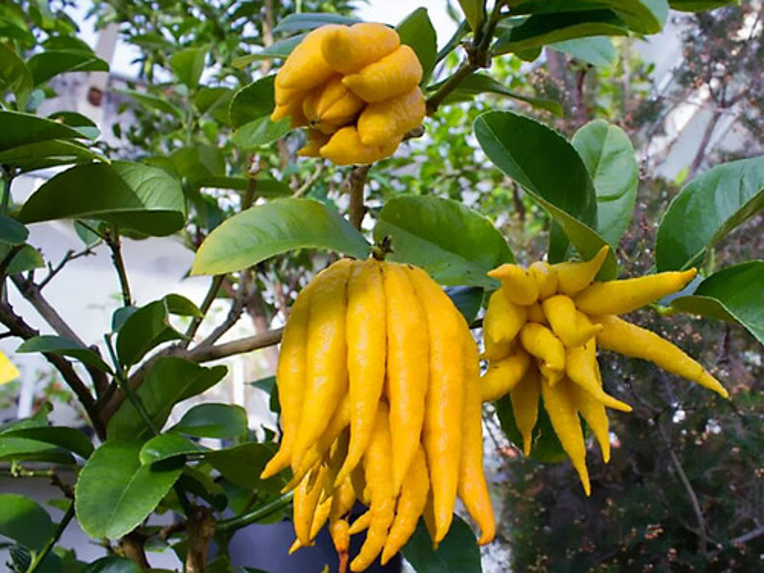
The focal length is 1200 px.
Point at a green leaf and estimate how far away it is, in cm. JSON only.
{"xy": [277, 236], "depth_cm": 56.8}
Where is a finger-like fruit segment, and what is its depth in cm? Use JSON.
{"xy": [442, 396], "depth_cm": 54.3}
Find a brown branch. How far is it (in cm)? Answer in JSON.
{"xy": [356, 194], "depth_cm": 69.3}
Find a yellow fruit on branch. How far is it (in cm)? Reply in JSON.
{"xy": [570, 347], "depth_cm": 56.5}
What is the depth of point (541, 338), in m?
0.571
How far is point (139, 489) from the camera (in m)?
0.694
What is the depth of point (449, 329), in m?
0.560
